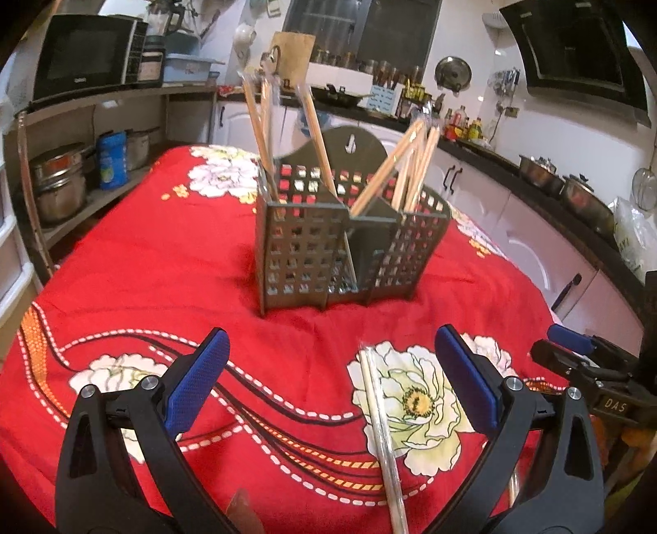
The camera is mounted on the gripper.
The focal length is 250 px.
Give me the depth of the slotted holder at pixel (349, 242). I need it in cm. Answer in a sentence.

Looking through the camera, the slotted holder at pixel (349, 242) is about 21.2 cm away.

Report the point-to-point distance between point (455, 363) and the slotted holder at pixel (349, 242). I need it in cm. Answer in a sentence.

The actual distance between point (455, 363) and the slotted holder at pixel (349, 242) is close to 14.2 cm.

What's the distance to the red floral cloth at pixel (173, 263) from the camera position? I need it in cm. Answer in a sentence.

Looking through the camera, the red floral cloth at pixel (173, 263) is about 23.7 cm away.

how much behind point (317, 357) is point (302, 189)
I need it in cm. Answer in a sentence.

The extra depth of point (302, 189) over point (317, 357) is 4.4 cm.

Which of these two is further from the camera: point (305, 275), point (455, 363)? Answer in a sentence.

Between point (455, 363) and point (305, 275), the one that lies farther from the camera is point (305, 275).

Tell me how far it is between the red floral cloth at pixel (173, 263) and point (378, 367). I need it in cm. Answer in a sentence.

The vector from the red floral cloth at pixel (173, 263) to point (378, 367) has a length of 23.0 cm.

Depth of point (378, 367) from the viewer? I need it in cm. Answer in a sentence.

From the lens, point (378, 367) is about 19.7 cm away.

